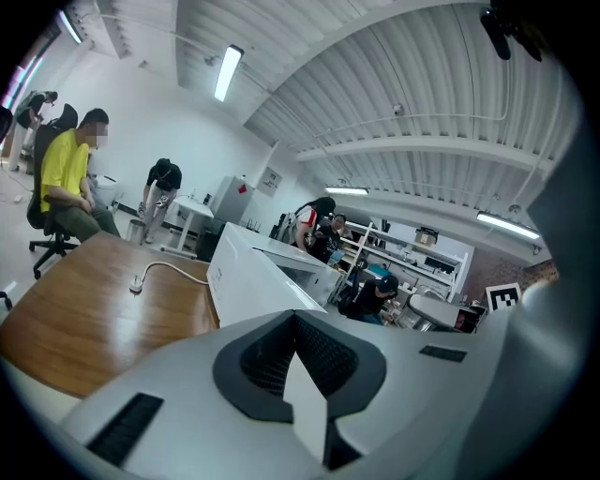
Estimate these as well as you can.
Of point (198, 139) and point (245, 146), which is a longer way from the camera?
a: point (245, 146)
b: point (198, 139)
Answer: a
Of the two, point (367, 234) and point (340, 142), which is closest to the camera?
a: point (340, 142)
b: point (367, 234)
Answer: a
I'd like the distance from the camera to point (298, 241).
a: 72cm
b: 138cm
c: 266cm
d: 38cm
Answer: b
